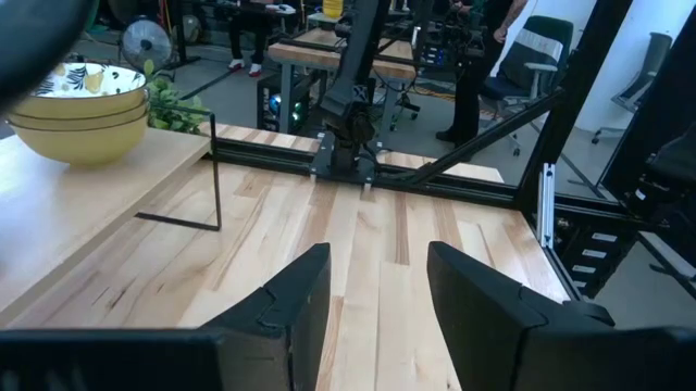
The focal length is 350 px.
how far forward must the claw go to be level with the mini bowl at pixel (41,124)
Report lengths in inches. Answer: 8
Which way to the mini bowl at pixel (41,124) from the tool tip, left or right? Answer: left
